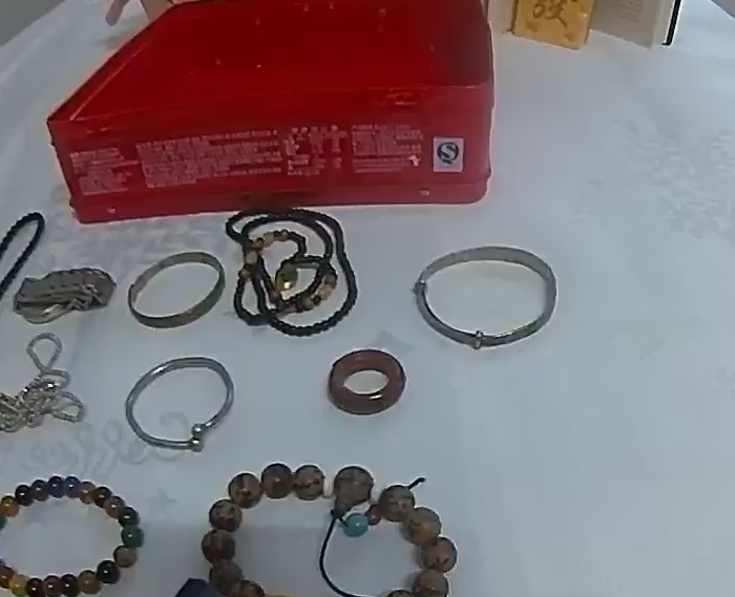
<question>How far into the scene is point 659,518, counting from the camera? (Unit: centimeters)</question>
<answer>approx. 19.1 centimeters</answer>
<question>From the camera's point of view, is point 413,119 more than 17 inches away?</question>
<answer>nope</answer>
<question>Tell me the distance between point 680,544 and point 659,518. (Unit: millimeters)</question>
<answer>approx. 12 millimeters</answer>
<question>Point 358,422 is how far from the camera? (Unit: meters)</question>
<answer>approx. 0.235 meters</answer>
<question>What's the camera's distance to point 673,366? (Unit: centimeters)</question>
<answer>approx. 24.1 centimeters</answer>
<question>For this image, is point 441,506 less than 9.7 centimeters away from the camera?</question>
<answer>nope</answer>
